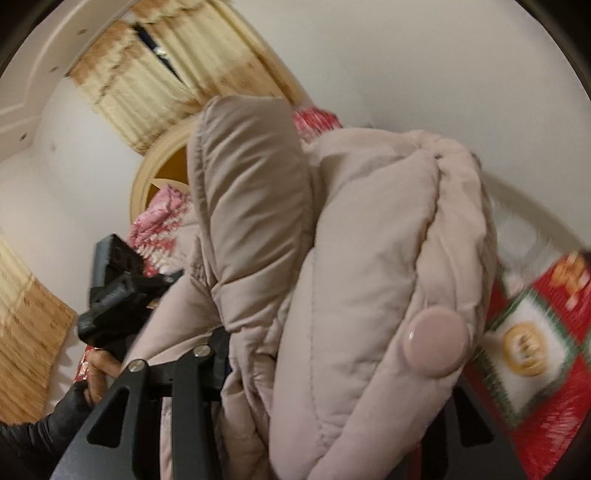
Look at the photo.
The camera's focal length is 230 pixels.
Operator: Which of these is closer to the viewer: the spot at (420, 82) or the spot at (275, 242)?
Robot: the spot at (275, 242)
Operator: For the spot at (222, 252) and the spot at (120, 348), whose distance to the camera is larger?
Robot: the spot at (120, 348)
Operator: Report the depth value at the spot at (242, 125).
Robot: roughly 8.2 centimeters
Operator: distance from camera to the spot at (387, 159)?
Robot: roughly 8.2 centimeters
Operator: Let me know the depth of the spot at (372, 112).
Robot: roughly 153.8 centimeters
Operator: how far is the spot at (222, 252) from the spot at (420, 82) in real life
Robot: roughly 134.6 centimeters
